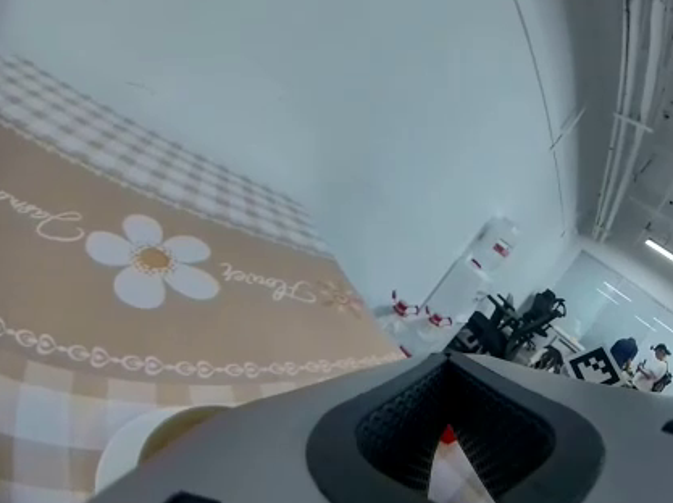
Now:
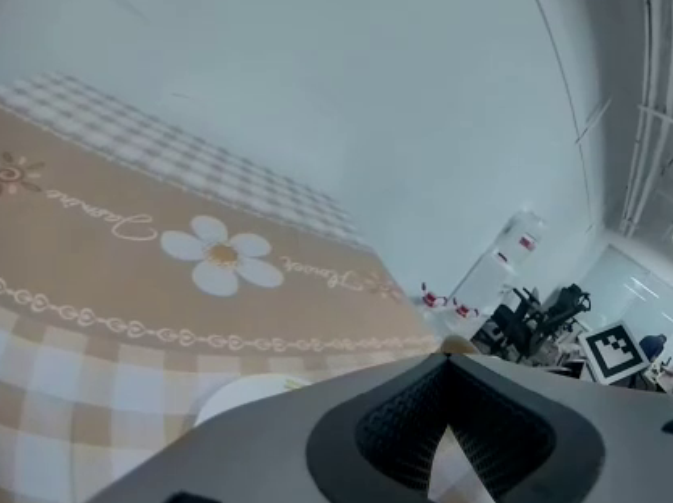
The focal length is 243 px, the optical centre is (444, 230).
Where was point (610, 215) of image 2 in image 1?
[583, 221]
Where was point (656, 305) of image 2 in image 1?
[629, 309]
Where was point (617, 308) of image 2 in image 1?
[591, 313]
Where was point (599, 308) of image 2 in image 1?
[574, 313]
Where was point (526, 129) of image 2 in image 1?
[501, 134]
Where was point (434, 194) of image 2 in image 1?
[405, 198]
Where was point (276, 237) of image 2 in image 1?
[219, 241]
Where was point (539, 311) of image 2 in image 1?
[514, 318]
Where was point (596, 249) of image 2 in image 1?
[569, 254]
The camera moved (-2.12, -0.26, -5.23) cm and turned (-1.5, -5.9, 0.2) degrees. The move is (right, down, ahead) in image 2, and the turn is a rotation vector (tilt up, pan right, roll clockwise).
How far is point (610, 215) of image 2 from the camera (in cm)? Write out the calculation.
In image 1: (583, 221)
Lens distortion: too large to triangulate
Depth: about 396.2 cm
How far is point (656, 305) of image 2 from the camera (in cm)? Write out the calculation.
In image 1: (629, 309)
Lens distortion: too large to triangulate
Depth: about 345.5 cm
